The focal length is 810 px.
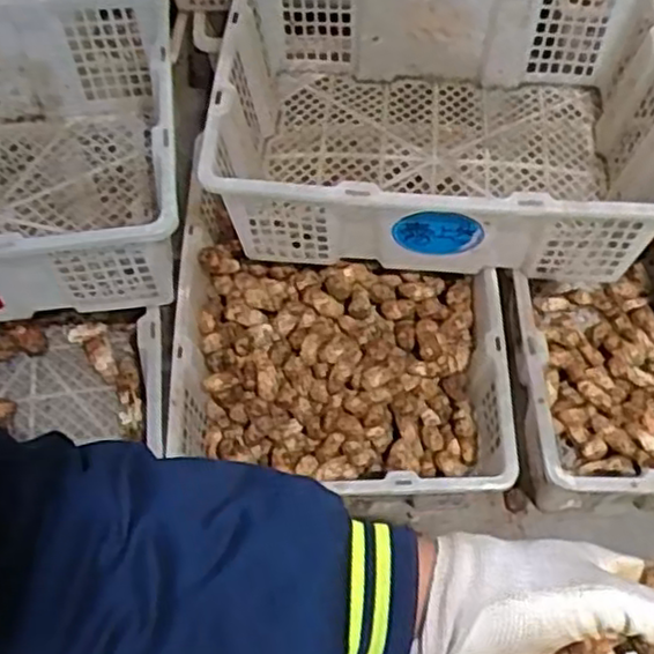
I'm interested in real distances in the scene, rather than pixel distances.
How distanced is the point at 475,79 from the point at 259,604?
0.87 metres

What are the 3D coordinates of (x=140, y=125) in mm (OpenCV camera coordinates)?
(-245, -265, 1066)

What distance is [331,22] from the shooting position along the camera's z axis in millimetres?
1054

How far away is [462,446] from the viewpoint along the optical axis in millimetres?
946

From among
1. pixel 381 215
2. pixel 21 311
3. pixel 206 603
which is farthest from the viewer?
pixel 21 311

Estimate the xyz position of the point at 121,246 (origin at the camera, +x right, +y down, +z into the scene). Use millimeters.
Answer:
(-198, -78, 785)

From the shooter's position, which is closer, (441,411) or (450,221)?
(450,221)

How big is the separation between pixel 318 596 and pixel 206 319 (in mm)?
613

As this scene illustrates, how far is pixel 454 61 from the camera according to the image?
1.07 m

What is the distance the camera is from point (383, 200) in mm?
784

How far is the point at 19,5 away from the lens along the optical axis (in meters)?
0.94

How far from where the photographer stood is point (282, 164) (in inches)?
40.37

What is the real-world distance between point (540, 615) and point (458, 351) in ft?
1.94

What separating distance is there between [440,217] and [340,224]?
0.11 meters

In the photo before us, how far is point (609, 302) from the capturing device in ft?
3.53

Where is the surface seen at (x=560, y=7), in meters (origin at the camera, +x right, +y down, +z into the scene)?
(0.291, -0.398, 0.994)

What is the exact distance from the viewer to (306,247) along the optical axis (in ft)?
3.00

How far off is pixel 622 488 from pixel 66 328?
27.77 inches

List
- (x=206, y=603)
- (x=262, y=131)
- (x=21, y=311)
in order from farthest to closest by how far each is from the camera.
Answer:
(x=262, y=131)
(x=21, y=311)
(x=206, y=603)

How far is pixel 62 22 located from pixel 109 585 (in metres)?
0.79

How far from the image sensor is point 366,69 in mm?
1102

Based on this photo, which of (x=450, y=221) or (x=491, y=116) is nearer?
(x=450, y=221)

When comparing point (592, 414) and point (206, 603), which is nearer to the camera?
point (206, 603)
